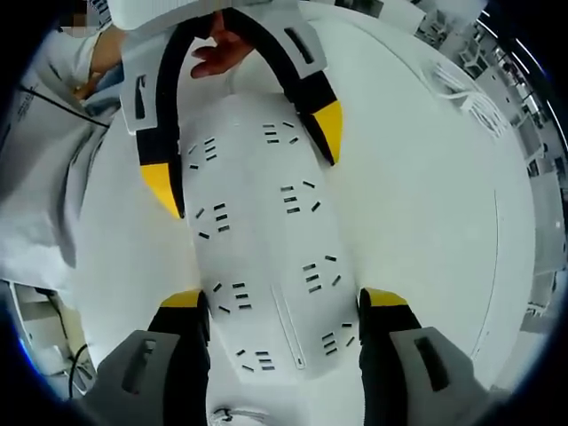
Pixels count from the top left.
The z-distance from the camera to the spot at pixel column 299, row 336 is 0.090 meters.
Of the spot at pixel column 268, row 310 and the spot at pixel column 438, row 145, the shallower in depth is the spot at pixel column 268, row 310.
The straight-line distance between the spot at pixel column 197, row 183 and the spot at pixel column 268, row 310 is 0.089 meters.
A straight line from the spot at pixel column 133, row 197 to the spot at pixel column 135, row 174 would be 0.023 meters long.
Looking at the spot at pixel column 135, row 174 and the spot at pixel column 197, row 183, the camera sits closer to the spot at pixel column 197, row 183.
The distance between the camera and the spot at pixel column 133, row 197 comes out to 0.130 meters.
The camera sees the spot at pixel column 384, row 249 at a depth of 0.131 meters.
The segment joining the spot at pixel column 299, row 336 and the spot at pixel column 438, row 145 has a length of 0.238 meters.
